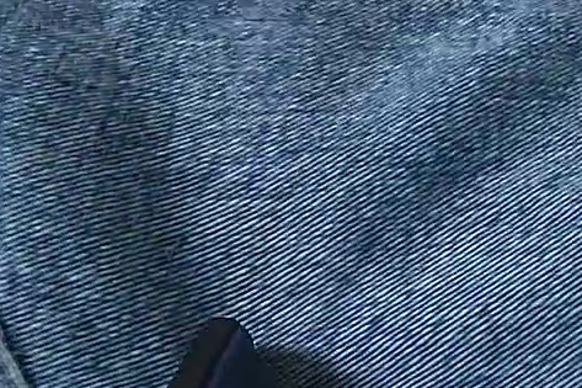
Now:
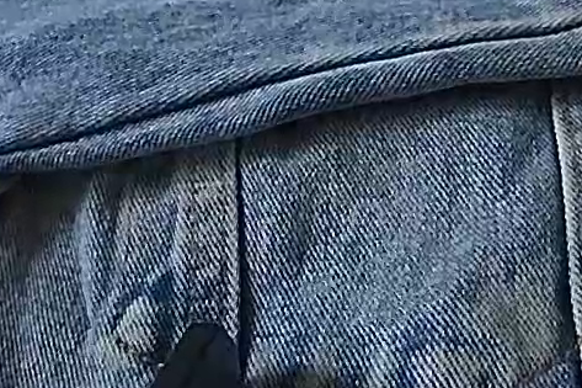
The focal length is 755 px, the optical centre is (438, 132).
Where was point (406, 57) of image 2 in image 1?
out of view
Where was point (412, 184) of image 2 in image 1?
out of view
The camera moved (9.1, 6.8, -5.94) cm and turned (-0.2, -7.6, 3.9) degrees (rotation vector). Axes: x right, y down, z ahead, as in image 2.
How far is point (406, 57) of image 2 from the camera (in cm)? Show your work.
Match in image 1: out of view, so can't triangulate
Depth by eye ≈ 14.9 cm
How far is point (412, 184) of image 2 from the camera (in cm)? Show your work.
Match in image 1: out of view, so can't triangulate
Depth by eye ≈ 13.8 cm
